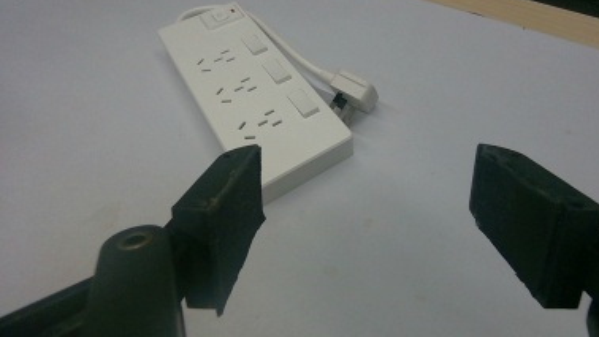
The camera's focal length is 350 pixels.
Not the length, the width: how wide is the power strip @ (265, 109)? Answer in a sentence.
For the power strip @ (265, 109), the width is 8.6 centimeters.
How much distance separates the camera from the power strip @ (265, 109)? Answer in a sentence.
The power strip @ (265, 109) appears at a camera distance of 27.3 centimeters.
